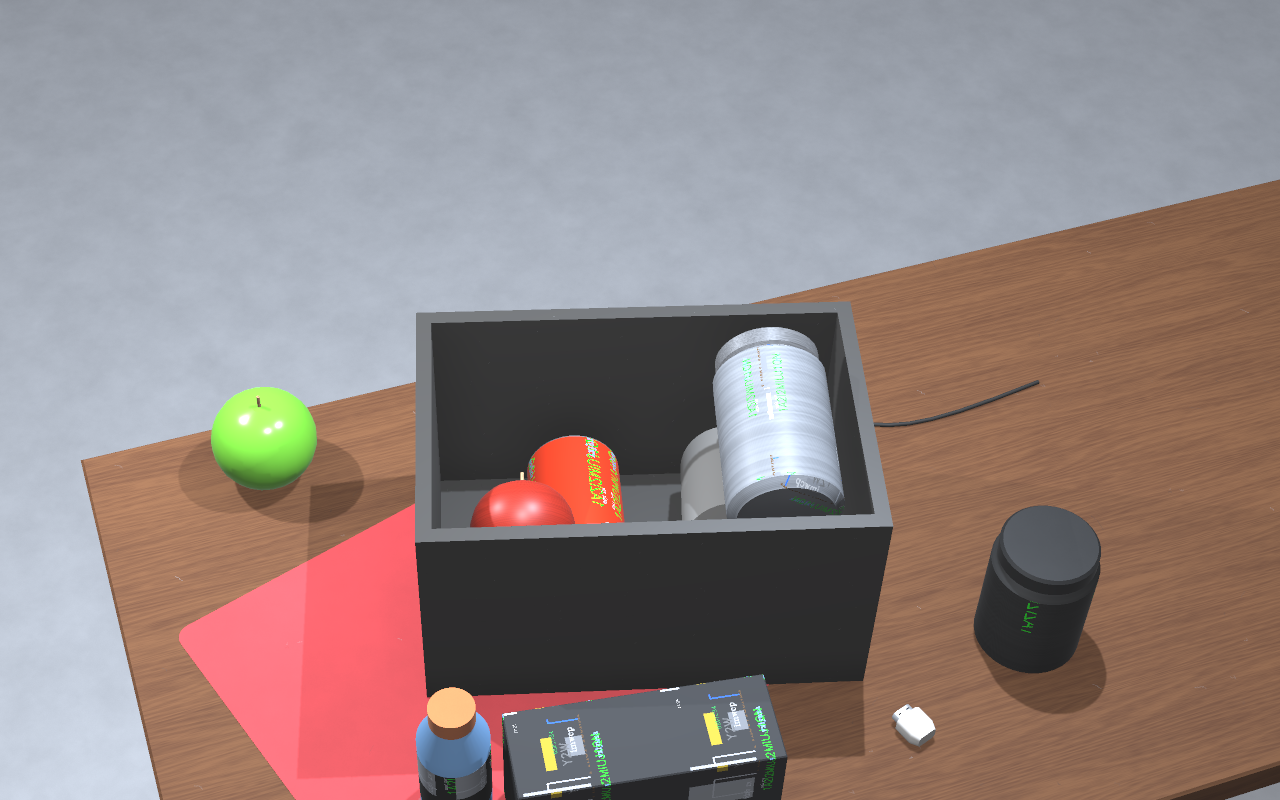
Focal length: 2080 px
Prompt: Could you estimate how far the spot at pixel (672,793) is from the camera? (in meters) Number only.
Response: 1.29

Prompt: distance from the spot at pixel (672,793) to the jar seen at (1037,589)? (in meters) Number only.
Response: 0.28

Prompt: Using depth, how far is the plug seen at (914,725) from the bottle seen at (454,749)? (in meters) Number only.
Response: 0.32

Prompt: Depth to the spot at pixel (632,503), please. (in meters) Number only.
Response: 1.54

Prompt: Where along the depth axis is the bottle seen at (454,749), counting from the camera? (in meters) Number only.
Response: 1.29

